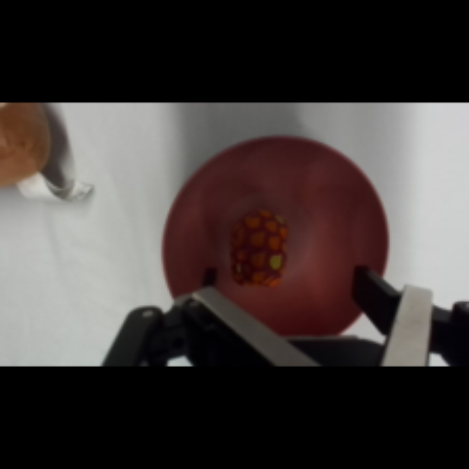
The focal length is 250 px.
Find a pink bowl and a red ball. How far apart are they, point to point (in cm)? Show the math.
Pink bowl: pixel (325, 199), depth ≈ 22.3 cm
Red ball: pixel (260, 250), depth ≈ 19.4 cm
Offset across the image ≈ 7.4 cm
Depth offset = 22.3 − 19.4 = 2.9 cm
Straight-line distance = √(offset across the image² + depth offset²) = √(7.4² + 2.9²) = 7.9 cm
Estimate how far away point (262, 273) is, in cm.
19.7
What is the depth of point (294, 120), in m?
0.228
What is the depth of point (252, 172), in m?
0.213
